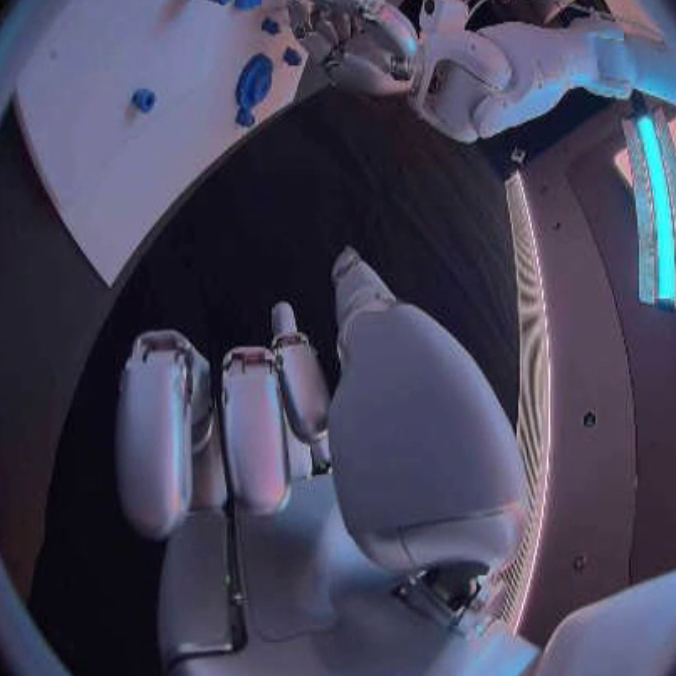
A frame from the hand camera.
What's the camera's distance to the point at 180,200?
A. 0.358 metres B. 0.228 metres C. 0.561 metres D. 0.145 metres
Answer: B
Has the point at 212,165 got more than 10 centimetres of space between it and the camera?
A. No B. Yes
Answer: B
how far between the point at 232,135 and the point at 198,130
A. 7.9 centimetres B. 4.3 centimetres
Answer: A
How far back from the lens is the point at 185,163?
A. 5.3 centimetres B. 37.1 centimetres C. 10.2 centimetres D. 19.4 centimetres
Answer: D
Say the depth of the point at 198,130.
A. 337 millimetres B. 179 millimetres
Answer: B
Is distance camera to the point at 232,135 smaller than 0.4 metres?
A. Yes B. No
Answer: A
